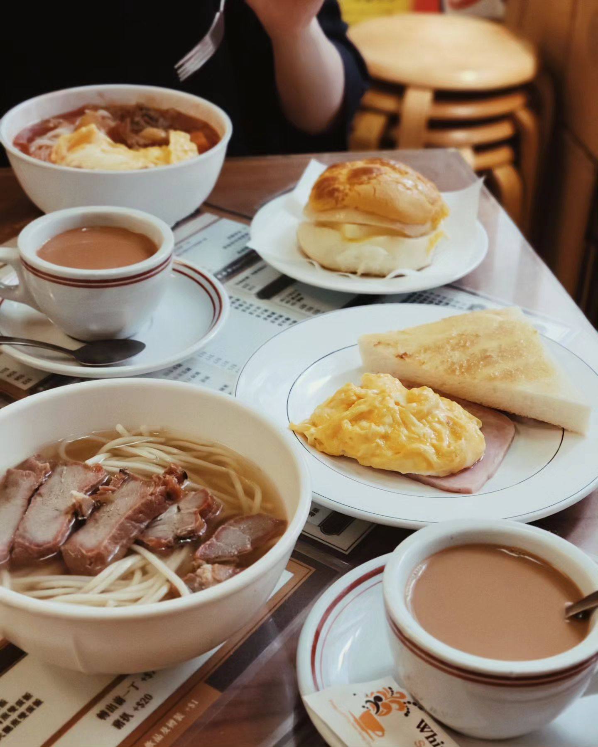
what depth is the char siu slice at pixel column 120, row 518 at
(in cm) about 57.7 cm
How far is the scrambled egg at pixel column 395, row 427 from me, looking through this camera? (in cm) about 67.1 cm
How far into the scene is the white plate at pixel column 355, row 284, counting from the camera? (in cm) about 82.6 cm
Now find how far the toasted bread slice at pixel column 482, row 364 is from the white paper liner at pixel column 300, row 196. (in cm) about 25.5 cm
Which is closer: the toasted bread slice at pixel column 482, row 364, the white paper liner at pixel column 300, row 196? the toasted bread slice
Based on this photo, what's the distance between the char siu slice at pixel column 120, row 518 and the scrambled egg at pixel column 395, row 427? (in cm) about 16.5 cm
